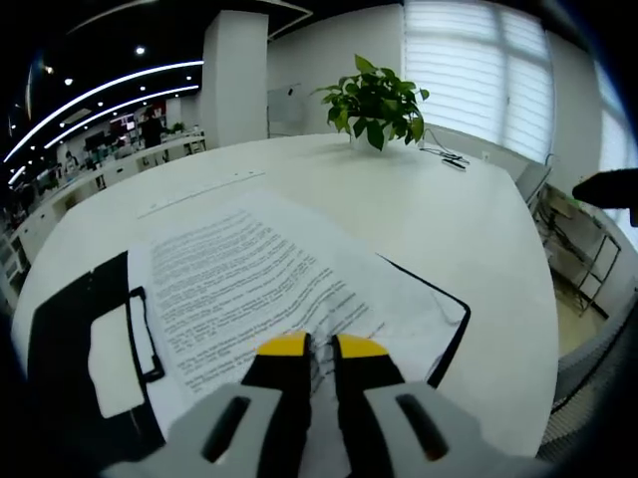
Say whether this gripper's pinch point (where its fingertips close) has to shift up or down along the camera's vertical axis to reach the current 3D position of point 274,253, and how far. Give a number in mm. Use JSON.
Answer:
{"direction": "up", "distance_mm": 45}

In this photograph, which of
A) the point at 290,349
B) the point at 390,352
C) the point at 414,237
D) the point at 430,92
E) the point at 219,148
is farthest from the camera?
the point at 430,92

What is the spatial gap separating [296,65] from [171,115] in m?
4.710

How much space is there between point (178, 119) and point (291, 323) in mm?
7310

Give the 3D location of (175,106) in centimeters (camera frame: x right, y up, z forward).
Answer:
(-451.0, 410.1, 432.7)

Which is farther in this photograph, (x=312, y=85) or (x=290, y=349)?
(x=312, y=85)

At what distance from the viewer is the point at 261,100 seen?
7.593 ft

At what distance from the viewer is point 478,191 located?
1.433 feet

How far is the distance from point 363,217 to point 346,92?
1.949 feet

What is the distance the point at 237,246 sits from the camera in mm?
193

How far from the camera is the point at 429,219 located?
277mm

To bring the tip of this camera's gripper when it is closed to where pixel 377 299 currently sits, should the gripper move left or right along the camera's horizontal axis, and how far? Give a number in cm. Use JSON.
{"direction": "right", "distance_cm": 3.6}

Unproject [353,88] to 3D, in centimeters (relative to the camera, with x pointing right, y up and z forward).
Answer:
(11.1, 52.3, 58.7)

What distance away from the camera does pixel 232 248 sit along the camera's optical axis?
7.47 inches

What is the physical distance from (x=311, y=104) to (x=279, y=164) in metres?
2.796

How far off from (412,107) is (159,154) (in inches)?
182.53

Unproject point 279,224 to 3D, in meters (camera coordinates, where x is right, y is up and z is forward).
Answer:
(-0.046, 0.015, 0.229)

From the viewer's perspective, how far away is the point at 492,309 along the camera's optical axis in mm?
138

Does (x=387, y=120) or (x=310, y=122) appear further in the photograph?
(x=310, y=122)

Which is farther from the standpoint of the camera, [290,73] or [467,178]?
[290,73]

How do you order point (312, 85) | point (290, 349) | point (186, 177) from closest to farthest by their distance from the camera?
point (290, 349)
point (186, 177)
point (312, 85)

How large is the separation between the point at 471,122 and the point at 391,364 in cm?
234.1

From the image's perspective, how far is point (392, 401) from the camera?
0.047 metres

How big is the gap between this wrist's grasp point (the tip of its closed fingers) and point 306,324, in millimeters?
17

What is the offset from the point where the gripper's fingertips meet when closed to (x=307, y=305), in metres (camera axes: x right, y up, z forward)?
(-0.013, 0.013, 0.023)

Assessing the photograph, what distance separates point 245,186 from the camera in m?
0.363

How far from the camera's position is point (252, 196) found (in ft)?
0.983
